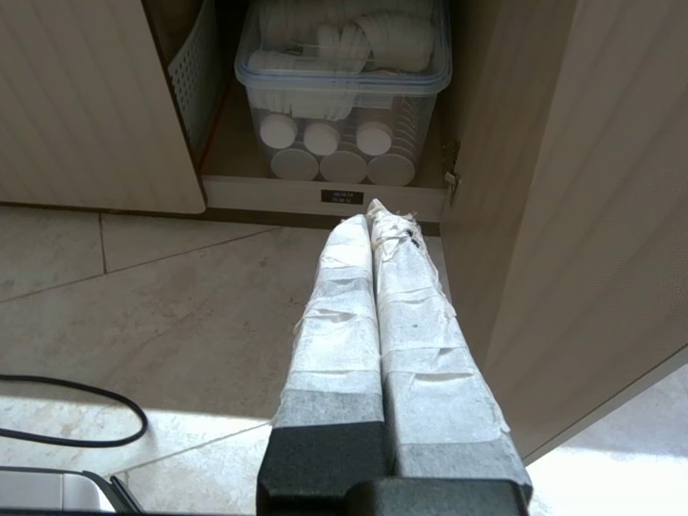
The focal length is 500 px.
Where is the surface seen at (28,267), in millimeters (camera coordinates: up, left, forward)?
(-16, 558, 859)

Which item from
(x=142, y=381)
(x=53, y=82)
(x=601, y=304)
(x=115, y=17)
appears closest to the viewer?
(x=601, y=304)

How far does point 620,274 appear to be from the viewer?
0.341 metres

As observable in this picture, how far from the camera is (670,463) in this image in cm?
70.7

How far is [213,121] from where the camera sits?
0.950m

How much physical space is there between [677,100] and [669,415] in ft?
2.071

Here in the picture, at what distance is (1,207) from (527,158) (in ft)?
3.102

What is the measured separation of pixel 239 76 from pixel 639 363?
0.601 metres

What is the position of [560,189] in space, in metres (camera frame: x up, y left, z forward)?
(0.058, -0.181, 0.422)

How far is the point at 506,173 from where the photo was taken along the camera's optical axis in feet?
1.782

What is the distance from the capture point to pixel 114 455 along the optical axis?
27.14 inches

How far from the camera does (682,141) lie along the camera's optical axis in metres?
0.278

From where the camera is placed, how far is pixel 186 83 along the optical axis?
0.791 m

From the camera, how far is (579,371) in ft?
1.309

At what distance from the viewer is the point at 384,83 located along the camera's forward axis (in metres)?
0.673

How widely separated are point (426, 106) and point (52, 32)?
1.616 feet

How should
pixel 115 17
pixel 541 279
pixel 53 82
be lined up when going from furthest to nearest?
1. pixel 53 82
2. pixel 115 17
3. pixel 541 279

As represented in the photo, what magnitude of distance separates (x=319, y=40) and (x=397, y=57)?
0.131m

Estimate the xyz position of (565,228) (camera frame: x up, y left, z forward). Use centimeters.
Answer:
(2.5, -18.2, 41.7)

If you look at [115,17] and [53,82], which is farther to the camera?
[53,82]

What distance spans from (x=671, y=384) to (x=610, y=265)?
55.3 cm
